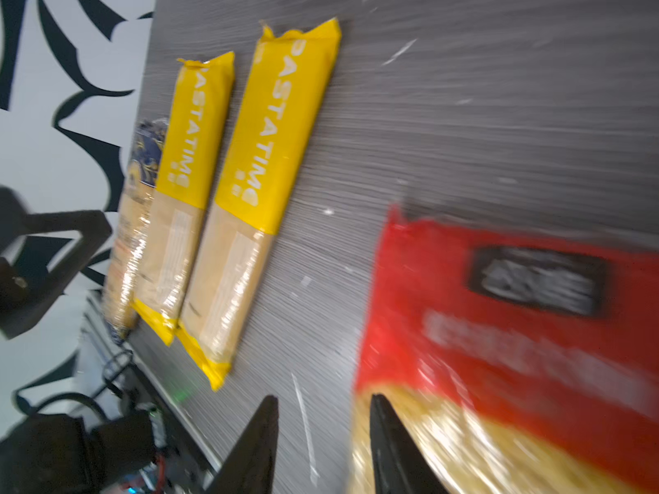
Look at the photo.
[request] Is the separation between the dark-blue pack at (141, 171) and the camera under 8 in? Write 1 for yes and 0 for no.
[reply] 0
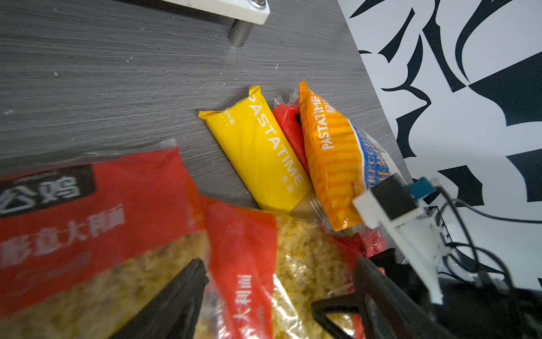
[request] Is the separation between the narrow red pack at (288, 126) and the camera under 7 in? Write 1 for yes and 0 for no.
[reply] 0
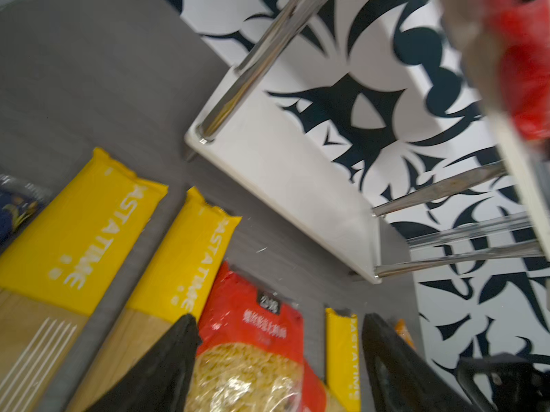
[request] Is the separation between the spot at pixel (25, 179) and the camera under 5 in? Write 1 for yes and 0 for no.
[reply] 0
